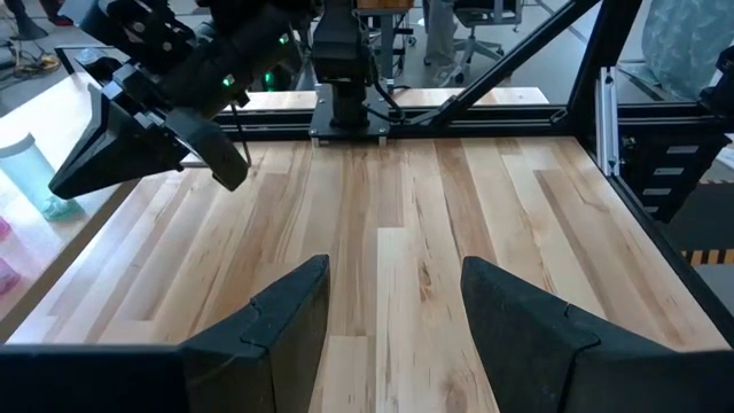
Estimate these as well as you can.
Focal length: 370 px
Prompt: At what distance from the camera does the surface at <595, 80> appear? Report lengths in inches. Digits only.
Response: 20.6

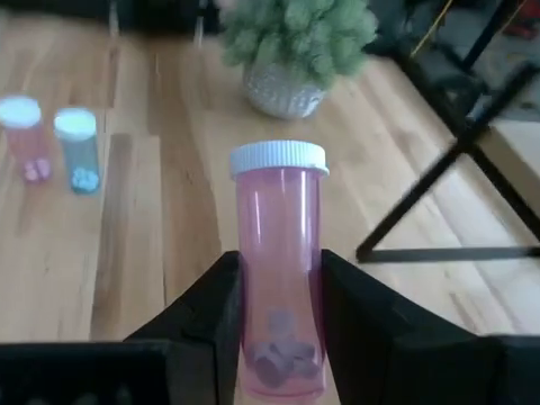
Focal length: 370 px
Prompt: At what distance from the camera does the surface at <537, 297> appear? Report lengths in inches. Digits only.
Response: 12.8

